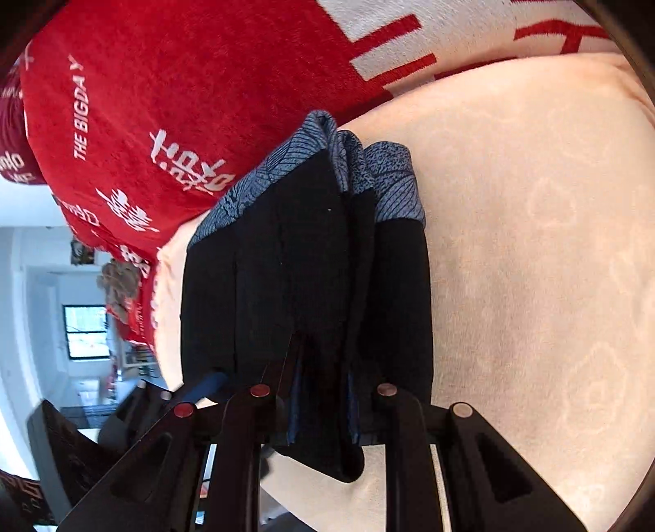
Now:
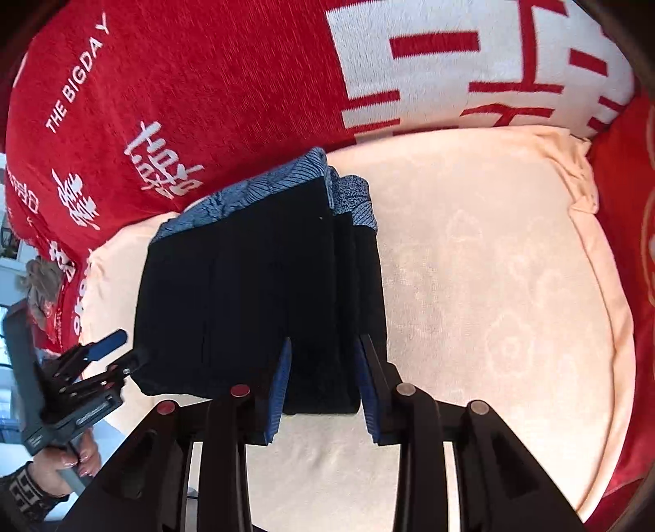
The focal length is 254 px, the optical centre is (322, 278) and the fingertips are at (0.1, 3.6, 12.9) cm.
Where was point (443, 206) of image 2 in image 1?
[519, 173]
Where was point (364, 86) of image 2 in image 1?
[364, 21]
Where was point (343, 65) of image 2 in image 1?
[323, 2]
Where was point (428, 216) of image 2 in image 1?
[499, 190]
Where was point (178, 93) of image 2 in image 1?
[166, 98]
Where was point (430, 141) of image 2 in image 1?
[485, 81]
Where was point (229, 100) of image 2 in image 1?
[214, 87]
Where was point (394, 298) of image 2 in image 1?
[452, 315]
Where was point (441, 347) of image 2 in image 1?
[508, 389]
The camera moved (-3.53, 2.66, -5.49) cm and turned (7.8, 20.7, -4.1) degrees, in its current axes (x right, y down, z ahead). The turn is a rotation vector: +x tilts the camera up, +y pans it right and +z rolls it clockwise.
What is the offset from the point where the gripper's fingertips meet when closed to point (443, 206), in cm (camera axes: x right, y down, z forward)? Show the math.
Same point in image 1: (519, 173)
Lens distortion: too large to triangulate
Estimated depth ~ 19.4 cm
Right of the camera ~ 10.4 cm
Down from the camera ~ -6.2 cm
From the fingertips = (right, down, depth) - fingertips = (10.4, -6.2, 19.4) - (0.1, 3.6, 12.9) = (10.3, -9.8, 6.5) cm
Between the fingers? no
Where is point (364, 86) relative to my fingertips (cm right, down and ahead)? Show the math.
Same point in image 1: (364, 21)
Lens distortion: too large to triangulate
Estimated depth ~ 16.2 cm
Right of the camera ~ 3.4 cm
Down from the camera ~ -15.7 cm
From the fingertips = (right, down, depth) - fingertips = (3.4, -15.7, 16.2) - (0.1, 3.6, 12.9) = (3.3, -19.3, 3.3) cm
Between the fingers? no
